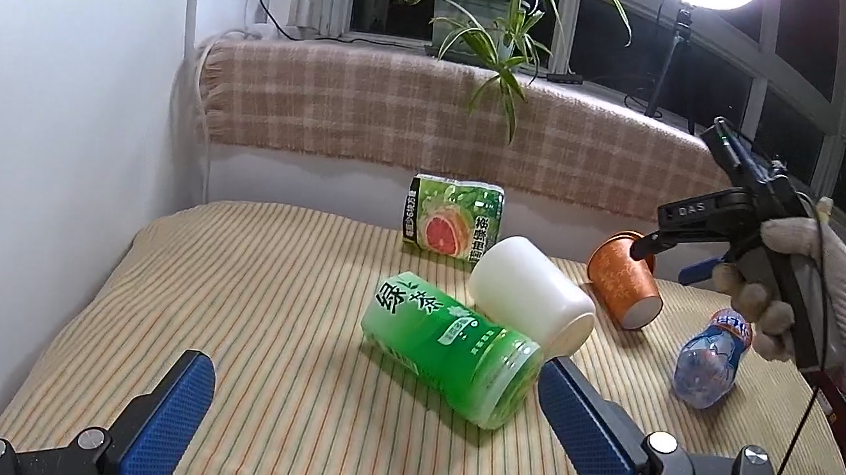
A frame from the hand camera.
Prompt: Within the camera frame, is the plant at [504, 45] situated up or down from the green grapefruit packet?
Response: up

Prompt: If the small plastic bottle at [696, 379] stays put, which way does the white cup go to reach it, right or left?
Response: right

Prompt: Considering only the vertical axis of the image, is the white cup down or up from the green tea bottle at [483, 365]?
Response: up

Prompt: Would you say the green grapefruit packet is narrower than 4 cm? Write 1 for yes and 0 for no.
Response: 0

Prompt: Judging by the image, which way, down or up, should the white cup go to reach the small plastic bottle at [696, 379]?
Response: down

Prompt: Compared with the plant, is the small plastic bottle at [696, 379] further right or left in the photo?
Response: right

